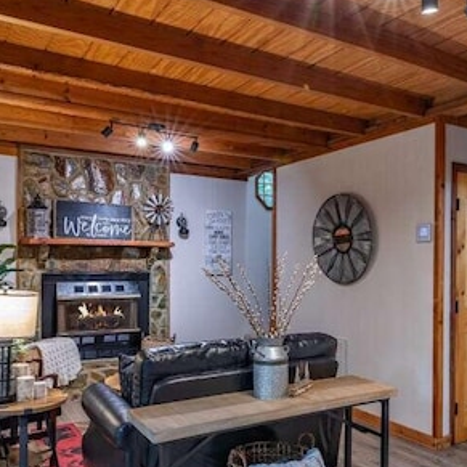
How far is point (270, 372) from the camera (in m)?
2.53
